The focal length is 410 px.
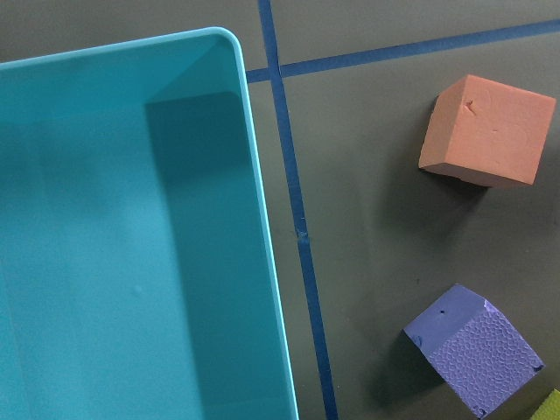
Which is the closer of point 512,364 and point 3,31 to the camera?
point 512,364

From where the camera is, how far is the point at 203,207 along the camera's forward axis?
33.6cm

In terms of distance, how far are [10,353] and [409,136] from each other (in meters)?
0.380

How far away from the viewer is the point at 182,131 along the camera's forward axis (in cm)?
33.2

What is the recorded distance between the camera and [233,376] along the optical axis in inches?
13.56

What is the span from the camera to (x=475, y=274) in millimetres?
338

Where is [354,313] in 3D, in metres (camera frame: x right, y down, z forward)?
(0.062, 0.085, 0.341)

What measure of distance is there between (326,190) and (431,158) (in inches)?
3.30

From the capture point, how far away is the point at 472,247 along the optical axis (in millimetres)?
337

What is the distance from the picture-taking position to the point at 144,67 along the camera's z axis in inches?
10.22

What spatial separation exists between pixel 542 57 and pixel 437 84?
0.286ft

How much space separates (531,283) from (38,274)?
41.2 cm

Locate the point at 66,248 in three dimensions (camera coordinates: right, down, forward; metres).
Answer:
(-0.178, 0.030, 0.339)

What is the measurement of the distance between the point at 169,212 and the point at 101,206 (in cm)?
5.7

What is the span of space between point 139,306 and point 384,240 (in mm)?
212

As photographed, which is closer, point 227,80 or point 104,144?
point 227,80

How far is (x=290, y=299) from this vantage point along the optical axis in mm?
341

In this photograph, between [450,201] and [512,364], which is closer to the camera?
[512,364]

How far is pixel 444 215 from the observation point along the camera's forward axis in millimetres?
336

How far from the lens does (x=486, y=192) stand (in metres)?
0.334

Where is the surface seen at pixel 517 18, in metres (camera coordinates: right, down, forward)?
(0.191, -0.156, 0.326)
